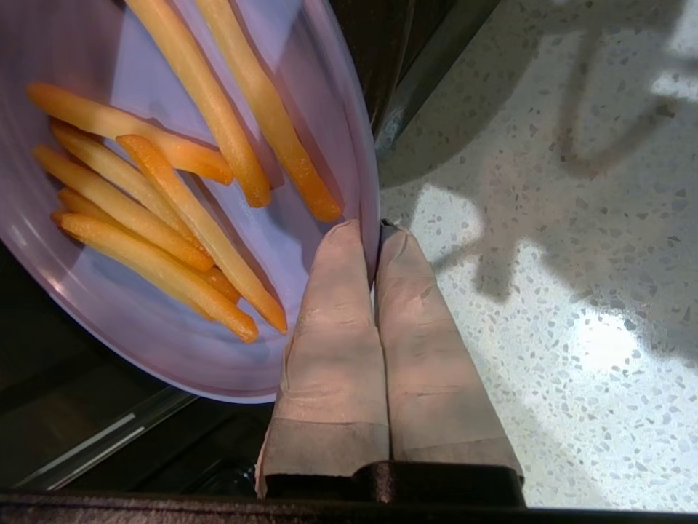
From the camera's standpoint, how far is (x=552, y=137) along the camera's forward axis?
7.03 inches

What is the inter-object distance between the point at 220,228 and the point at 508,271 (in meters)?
0.123

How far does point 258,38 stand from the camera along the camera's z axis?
0.121 meters

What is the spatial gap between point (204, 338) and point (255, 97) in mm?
107

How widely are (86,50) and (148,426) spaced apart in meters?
0.193

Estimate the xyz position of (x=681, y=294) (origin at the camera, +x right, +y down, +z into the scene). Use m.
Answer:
(0.119, 0.012, 0.172)

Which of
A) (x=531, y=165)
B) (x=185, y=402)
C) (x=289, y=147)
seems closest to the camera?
(x=289, y=147)

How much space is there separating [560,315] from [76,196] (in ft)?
0.676

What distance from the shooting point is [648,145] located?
0.534 feet

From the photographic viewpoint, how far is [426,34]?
0.137m

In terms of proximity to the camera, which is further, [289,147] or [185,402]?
[185,402]

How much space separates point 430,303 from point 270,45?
0.256ft

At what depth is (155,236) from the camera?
0.547ft

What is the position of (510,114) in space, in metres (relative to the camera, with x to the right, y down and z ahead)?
(0.063, -0.057, 0.184)

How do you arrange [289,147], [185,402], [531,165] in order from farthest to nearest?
[185,402] → [531,165] → [289,147]

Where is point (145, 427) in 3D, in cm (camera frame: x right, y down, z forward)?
(-11.4, 9.2, 25.2)

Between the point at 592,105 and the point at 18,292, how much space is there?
0.292 meters

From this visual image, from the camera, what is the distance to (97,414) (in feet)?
0.805

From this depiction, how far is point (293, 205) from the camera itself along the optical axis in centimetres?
14.2

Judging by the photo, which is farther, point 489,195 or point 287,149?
point 489,195

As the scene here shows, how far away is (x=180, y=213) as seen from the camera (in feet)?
0.495

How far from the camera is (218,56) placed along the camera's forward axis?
12.8cm

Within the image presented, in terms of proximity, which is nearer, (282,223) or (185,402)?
(282,223)
